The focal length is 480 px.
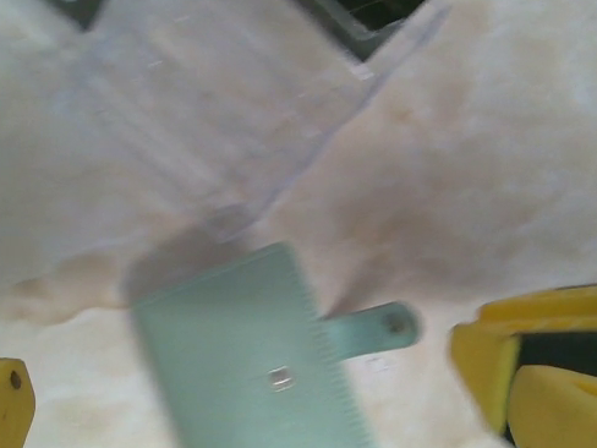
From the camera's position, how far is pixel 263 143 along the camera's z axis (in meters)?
0.255

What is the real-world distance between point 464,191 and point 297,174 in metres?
0.123

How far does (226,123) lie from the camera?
0.811ft

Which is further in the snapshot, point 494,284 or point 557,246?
point 557,246

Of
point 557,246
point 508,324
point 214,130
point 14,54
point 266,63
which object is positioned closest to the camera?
point 508,324

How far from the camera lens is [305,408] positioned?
20.3cm

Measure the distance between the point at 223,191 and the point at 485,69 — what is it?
9.14 inches

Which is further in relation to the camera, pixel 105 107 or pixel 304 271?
pixel 304 271

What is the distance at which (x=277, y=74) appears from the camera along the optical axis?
268mm

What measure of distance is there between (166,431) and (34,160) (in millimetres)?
129

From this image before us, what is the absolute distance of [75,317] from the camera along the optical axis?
19.5cm

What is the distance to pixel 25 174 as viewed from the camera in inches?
7.73

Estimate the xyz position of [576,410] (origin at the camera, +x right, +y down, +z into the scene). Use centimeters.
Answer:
(4.4, 2.9, 7.9)

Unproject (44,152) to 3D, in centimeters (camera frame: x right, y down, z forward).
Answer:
(-11.1, -3.1, 20.2)

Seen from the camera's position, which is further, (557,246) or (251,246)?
(557,246)

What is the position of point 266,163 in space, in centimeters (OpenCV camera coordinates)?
(-1.7, -3.2, 25.4)

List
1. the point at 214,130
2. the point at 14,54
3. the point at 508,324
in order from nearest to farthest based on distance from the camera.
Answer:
the point at 508,324, the point at 14,54, the point at 214,130

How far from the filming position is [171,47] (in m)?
0.240

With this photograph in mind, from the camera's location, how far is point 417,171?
0.999 ft

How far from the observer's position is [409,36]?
32.6cm

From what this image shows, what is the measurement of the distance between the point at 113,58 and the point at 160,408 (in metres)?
0.163

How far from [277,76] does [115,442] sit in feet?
0.649

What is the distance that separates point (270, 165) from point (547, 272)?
21.7 cm
